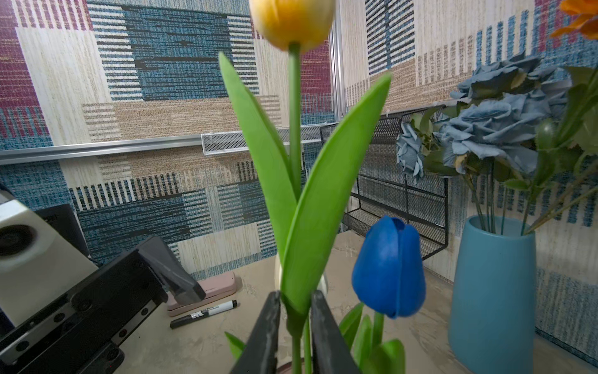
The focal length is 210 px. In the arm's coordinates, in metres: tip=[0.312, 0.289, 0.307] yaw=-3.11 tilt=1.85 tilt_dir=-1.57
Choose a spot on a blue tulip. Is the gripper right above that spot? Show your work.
Blue tulip: at (389, 281)
Going straight down, the gripper lands at: (293, 304)
Offset right in the picture ≈ 0.043 m
Offset up in the picture ≈ 0.001 m
Picture right, in the arm's axes = (cos(yaw), sin(yaw)) = (cos(-3.11), sin(-3.11)) = (-1.000, -0.032)
Picture up, in the arm's axes = (-sin(yaw), cos(yaw)) = (0.032, -1.000)
Move = offset right * picture right + offset up * picture up = 0.043 * (-1.000, -0.032) + 0.001 * (0.032, -1.000) = (-0.043, -0.002) m
Target = tip + move = (0.312, 0.289) + (-0.043, -0.002) = (0.269, 0.287) m
Length of the move = sqrt((-0.043)^2 + (-0.002)^2) = 0.043 m
Lined up (within 0.02 m)? 0.043 >= 0.02, so no
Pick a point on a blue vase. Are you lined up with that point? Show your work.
Blue vase: at (491, 329)
Going straight down, the gripper lands at: (293, 304)
Offset right in the picture ≈ 0.254 m
Offset up in the picture ≈ 0.163 m (measured parallel to the ground, though from here the point appears below the landing spot)
Picture right, in the arm's axes = (cos(yaw), sin(yaw)) = (cos(-3.11), sin(-3.11)) = (-1.000, -0.032)
Picture up, in the arm's axes = (-sin(yaw), cos(yaw)) = (0.032, -1.000)
Move = offset right * picture right + offset up * picture up = 0.254 * (-1.000, -0.032) + 0.163 * (0.032, -1.000) = (-0.249, -0.171) m
Target = tip + move = (0.312, 0.289) + (-0.249, -0.171) = (0.063, 0.118) m
Length of the move = sqrt((-0.249)^2 + (-0.171)^2) = 0.302 m
Lined up (within 0.02 m)? 0.302 >= 0.02, so no
